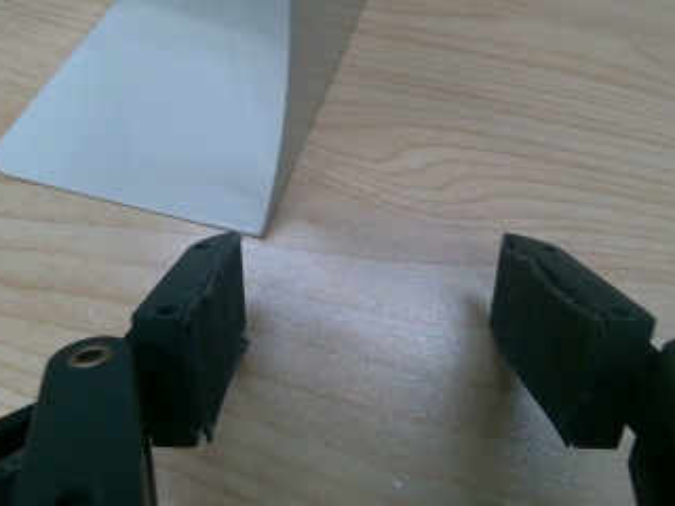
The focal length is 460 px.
<question>What's the range from the camera to the surface at [490, 287]?</question>
<answer>11.3 centimeters</answer>
<question>how far is the surface at [403, 395] from the surface at [254, 433] in real life</question>
<answer>3.3 centimeters</answer>
<question>Where along the depth axis is the surface at [254, 433], counting from the camera?</question>
<answer>9.6 centimeters</answer>
<question>How much distance separates the camera from the surface at [220, 39]?</question>
<answer>15.6 centimeters</answer>
<question>Who is nearer to the camera, the surface at [418, 317] or the surface at [355, 79]?</question>
<answer>the surface at [418, 317]</answer>
